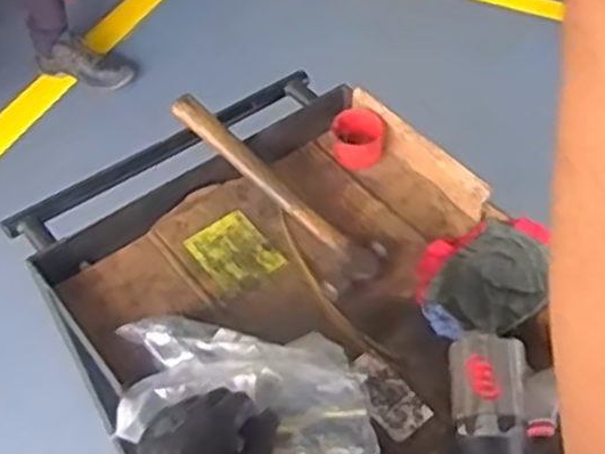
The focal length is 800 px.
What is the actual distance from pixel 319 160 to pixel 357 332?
0.271m

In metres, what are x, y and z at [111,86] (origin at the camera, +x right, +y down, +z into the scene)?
(-0.568, -0.428, 2.456)

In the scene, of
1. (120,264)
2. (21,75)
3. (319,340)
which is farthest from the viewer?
(21,75)

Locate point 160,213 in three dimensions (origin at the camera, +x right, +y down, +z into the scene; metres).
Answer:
(-0.172, -0.018, 1.010)

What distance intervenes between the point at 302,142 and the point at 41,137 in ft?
4.958

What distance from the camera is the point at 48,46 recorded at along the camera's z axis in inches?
97.16

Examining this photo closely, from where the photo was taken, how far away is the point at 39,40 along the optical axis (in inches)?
96.77

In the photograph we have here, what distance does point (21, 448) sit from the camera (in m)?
1.921

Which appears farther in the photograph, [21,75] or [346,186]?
[21,75]

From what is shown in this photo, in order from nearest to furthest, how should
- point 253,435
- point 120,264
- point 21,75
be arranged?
1. point 253,435
2. point 120,264
3. point 21,75

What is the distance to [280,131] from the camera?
106.8 cm

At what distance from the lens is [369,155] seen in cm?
105.1

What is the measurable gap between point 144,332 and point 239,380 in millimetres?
145

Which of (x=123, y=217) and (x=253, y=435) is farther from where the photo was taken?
(x=123, y=217)

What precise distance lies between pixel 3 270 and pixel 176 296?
137.8cm

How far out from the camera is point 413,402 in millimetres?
845

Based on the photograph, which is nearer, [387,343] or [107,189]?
[387,343]

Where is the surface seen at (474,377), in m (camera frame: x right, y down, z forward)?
(0.170, 0.146, 0.777)

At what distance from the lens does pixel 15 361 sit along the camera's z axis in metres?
2.038

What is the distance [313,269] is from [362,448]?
241 millimetres

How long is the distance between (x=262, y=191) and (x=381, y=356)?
272 millimetres

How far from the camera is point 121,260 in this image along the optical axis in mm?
987

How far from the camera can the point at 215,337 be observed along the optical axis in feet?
2.840
